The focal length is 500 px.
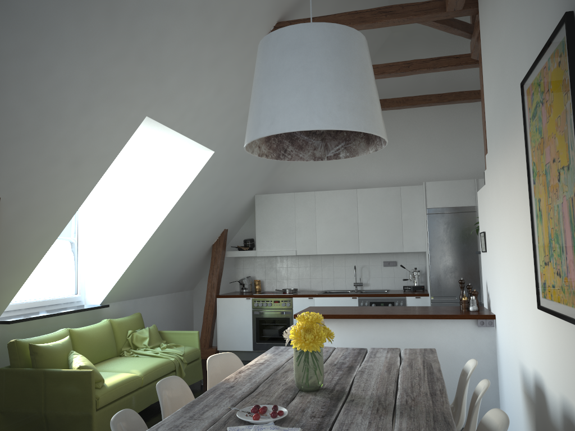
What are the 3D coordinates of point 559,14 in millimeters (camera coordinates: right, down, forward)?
(1119, -828, 2049)

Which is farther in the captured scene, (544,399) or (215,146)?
(215,146)

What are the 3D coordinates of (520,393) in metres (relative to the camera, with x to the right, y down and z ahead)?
(1.49, 1.14, 3.18)

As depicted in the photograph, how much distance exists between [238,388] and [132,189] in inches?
145

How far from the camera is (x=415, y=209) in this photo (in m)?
6.79

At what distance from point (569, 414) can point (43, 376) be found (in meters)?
3.57

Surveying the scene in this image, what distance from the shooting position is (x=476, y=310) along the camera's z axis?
4.27m

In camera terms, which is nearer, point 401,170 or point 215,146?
point 215,146

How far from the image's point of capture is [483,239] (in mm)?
4411

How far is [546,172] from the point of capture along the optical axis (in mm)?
2244

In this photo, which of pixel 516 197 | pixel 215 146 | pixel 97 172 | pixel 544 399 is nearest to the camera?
pixel 544 399

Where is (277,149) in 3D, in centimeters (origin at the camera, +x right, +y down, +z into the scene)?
(-6, -36, 271)

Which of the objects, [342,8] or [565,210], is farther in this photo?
[342,8]

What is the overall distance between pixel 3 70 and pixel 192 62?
63.0 inches

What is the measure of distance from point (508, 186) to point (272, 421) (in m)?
2.26

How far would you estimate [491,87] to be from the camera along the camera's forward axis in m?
3.72

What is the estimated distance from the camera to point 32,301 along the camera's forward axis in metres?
4.86

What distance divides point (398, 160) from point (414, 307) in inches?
123

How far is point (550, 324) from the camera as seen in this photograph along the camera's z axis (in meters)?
2.41

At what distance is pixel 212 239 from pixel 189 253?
49cm

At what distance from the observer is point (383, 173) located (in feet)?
24.2

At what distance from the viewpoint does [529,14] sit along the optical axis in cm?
253

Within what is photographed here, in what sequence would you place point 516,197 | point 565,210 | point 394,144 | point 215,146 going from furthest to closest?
point 394,144, point 215,146, point 516,197, point 565,210
